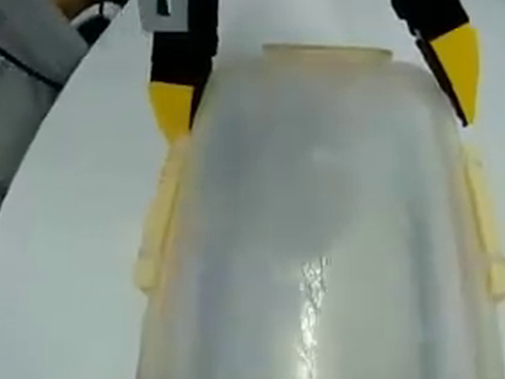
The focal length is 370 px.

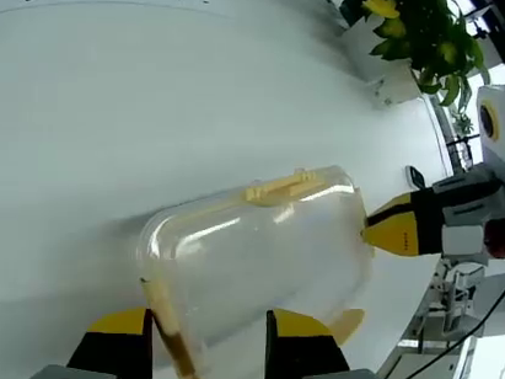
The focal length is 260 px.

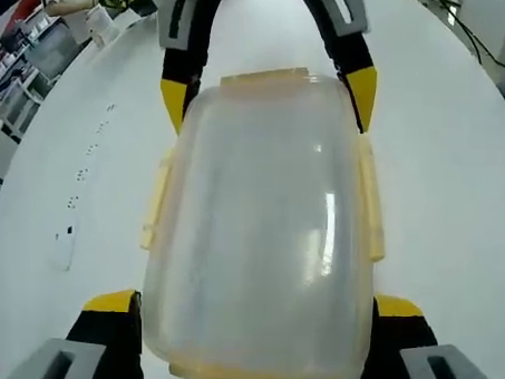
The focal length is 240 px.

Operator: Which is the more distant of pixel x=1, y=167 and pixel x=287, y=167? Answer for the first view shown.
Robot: pixel x=1, y=167
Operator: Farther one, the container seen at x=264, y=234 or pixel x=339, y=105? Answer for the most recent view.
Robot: pixel x=339, y=105
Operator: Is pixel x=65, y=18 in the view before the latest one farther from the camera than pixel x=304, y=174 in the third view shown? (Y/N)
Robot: Y
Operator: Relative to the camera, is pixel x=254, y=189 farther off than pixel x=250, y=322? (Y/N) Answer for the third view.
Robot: Y
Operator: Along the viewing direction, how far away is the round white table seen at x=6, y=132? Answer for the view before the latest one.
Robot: 11.5 centimeters
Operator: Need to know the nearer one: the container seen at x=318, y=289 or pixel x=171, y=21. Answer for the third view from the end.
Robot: the container seen at x=318, y=289
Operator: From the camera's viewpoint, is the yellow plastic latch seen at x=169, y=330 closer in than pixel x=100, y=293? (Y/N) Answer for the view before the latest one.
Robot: Y
